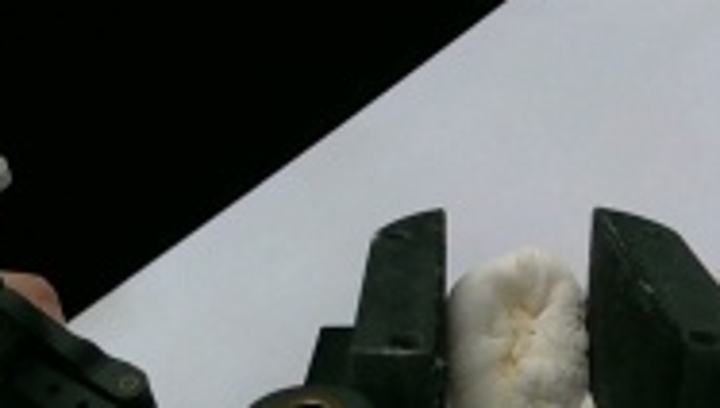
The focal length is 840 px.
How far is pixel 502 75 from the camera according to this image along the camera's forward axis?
496 mm

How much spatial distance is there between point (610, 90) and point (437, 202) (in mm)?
105

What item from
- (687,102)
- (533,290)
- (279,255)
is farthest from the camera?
(279,255)

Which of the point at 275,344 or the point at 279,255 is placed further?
the point at 279,255

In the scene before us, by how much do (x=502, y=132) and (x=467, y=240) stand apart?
86 mm

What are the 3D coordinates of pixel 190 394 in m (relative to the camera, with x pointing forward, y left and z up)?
(0.402, 0.078, -0.090)

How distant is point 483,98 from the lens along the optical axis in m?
0.486

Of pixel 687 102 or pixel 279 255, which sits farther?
pixel 279 255

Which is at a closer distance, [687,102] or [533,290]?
[533,290]

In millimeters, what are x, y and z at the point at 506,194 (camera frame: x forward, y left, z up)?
(391, -70, 4)

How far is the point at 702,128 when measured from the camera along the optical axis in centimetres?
35.0

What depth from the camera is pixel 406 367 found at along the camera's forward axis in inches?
2.90

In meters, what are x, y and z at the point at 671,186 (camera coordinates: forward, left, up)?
(0.330, -0.128, 0.007)

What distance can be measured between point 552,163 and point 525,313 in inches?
12.24

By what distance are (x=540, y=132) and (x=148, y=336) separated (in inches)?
9.43

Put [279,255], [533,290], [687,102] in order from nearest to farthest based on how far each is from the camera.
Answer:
[533,290] < [687,102] < [279,255]

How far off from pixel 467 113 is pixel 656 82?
0.117 metres

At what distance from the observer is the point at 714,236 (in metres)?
0.295

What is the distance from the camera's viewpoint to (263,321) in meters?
0.420

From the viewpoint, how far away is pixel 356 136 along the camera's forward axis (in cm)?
53.7

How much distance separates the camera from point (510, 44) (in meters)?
0.525

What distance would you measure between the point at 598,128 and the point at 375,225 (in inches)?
4.86

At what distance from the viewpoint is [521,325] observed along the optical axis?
0.090 m
